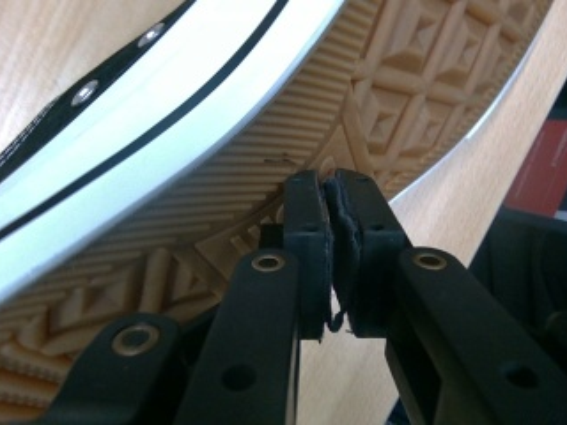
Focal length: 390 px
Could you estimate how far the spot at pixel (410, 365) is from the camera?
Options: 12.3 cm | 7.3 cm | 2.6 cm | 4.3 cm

7.3 cm

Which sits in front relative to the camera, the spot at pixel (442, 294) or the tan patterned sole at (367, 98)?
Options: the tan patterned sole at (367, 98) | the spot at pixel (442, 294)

the spot at pixel (442, 294)

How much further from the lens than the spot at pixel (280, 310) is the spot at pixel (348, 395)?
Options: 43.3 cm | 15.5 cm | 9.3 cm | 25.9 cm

9.3 cm

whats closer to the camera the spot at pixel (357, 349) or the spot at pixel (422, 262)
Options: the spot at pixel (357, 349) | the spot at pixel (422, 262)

the spot at pixel (422, 262)

